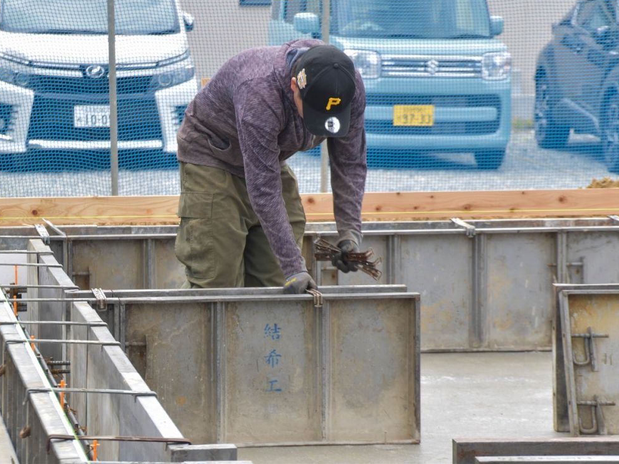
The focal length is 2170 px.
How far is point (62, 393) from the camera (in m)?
9.266
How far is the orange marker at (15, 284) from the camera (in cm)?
1257.0
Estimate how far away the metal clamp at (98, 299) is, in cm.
1120.3
